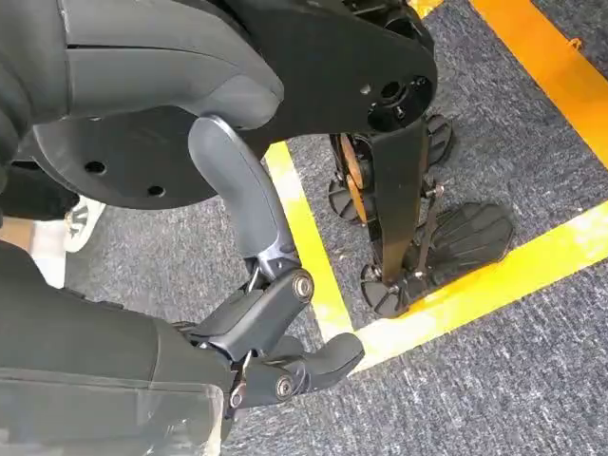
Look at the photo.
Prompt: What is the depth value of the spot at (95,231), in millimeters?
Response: It's roughly 1219 millimeters from the lens.

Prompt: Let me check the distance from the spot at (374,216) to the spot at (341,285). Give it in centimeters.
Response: Best guess: 27 centimeters.

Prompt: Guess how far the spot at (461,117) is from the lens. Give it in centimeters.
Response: Depth: 61 centimeters.

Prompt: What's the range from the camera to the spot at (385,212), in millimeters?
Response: Depth: 401 millimeters.

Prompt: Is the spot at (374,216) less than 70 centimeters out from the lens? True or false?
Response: true

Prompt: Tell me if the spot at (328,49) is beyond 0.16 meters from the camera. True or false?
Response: true

